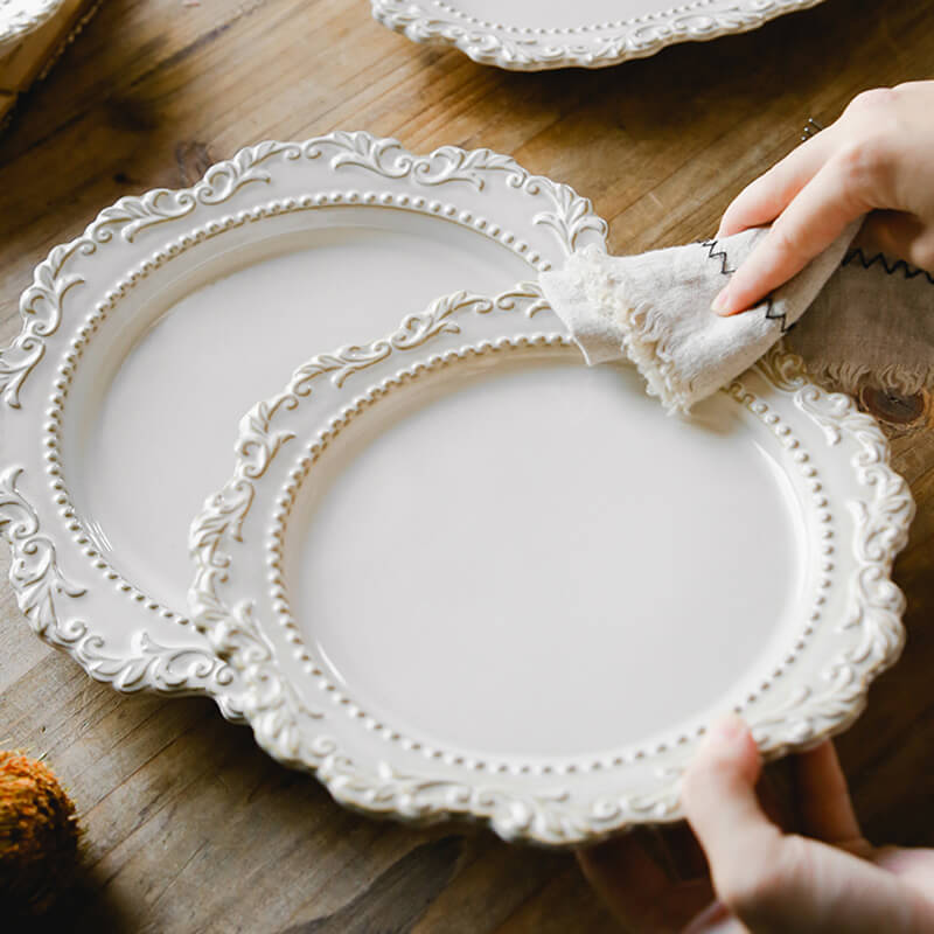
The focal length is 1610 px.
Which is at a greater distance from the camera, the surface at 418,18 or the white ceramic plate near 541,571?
the surface at 418,18

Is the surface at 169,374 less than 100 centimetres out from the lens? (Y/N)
Y

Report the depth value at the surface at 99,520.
roughly 55.5 centimetres

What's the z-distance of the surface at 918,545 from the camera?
roughly 56.4 centimetres

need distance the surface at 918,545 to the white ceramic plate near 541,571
roughly 15.4 centimetres

